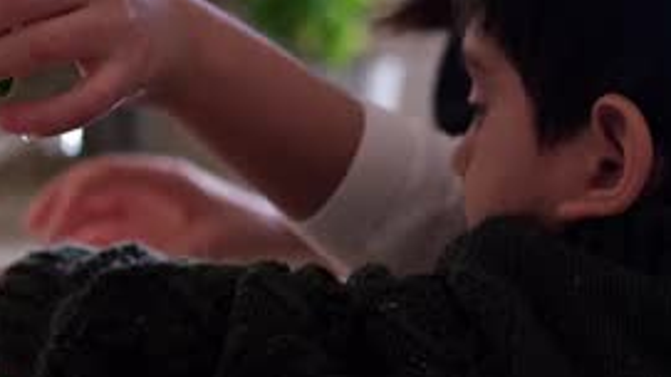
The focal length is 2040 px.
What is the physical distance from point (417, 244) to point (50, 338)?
1.22ft

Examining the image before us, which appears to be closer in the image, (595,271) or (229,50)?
(595,271)

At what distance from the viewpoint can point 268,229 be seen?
1298mm

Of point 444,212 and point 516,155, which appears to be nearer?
point 516,155

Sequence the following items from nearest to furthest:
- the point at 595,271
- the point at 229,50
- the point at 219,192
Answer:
the point at 595,271, the point at 229,50, the point at 219,192

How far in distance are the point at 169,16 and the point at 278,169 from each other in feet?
0.56

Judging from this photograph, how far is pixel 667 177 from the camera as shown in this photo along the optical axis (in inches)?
32.4

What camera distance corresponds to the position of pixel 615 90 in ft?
2.70

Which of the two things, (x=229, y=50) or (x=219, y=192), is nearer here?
(x=229, y=50)

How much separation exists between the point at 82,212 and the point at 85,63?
0.36 metres

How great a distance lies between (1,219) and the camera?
2.11 m

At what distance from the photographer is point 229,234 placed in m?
1.28

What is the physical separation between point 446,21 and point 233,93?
0.38m

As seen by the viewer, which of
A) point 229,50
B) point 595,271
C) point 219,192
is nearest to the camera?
point 595,271

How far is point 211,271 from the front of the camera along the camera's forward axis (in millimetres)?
826

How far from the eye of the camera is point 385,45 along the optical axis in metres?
2.44

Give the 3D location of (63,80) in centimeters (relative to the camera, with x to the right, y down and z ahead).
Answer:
(-28, -11, 207)

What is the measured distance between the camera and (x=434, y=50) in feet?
8.12

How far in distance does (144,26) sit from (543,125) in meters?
0.20

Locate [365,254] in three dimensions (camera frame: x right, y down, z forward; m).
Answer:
(0.02, 0.04, 1.16)

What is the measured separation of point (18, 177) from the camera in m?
2.28

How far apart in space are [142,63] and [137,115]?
1.29 m

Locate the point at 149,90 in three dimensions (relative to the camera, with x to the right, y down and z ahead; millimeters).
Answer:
(-87, -46, 965)
